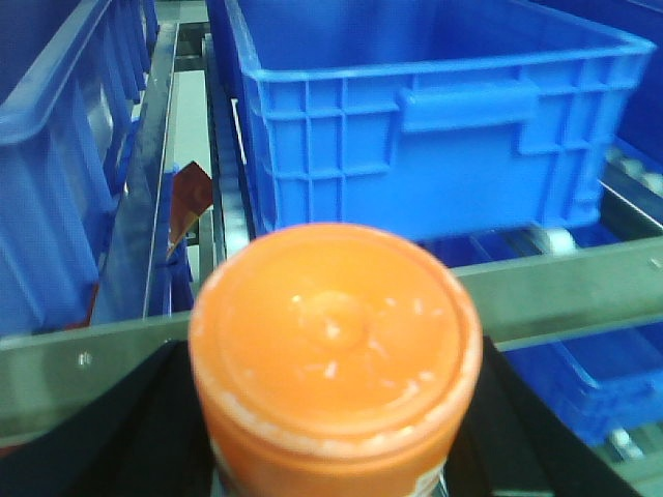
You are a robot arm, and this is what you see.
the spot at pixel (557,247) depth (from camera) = 0.474 metres
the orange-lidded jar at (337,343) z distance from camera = 0.082 metres
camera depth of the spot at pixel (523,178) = 0.441 metres
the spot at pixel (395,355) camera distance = 0.081 metres
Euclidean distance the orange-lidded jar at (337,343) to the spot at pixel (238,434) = 0.020 metres
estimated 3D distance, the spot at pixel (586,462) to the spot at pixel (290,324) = 0.047 metres
